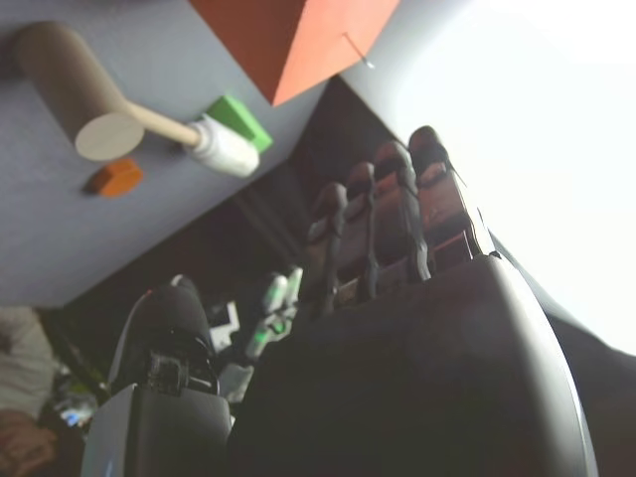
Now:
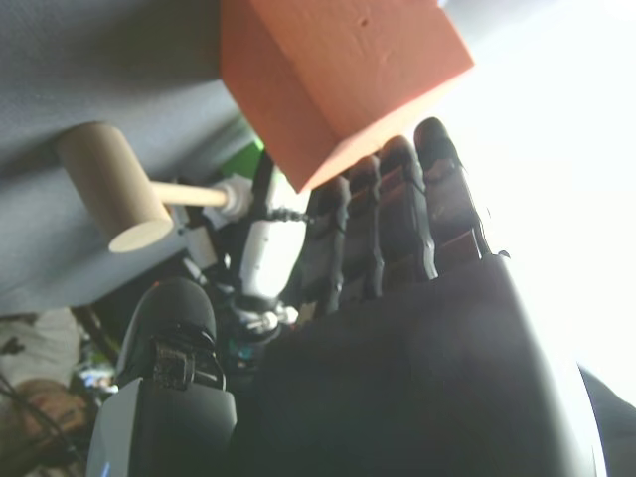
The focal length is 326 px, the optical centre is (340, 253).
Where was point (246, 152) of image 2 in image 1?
[217, 110]
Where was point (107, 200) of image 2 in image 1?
[70, 93]
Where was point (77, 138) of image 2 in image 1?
[35, 38]
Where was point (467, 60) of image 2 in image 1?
out of view
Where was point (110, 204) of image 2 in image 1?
[73, 96]
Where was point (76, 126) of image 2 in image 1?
[34, 27]
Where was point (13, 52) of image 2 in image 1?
out of view
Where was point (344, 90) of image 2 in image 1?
out of view
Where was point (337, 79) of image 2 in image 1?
out of view
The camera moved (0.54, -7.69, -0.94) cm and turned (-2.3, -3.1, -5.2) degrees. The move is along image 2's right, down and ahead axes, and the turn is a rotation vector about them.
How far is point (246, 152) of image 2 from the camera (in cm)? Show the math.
Match in image 1: (217, 110)
Lens distortion: small
With the camera's turn undone = (217, 110) rotated by (2.3, 3.1, 5.2) degrees = (249, 87)
Shift in y = 87 - 152 = -65 px
Pixels from centre = 87 - 253 = -166 px
Depth = (focal length * move down - pixels from centre * move ahead) / shift = (326 * (-7.69) - (-166) * (-0.94)) / (-65) = (-2506.94 - 156.04) / (-65) = -2662.98 / (-65) = 41.0 cm
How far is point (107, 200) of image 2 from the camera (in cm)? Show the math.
Match in image 1: (70, 93)
Lens distortion: small
With the camera's turn undone = (70, 93) rotated by (2.3, 3.1, 5.2) degrees = (109, 61)
Shift in y = 61 - 200 = -139 px
Pixels from centre = 61 - 253 = -192 px
Depth = (focal length * move down - pixels from centre * move ahead) / shift = (326 * (-7.69) - (-192) * (-0.94)) / (-139) = (-2506.94 - 180.48) / (-139) = -2687.42 / (-139) = 19.3 cm
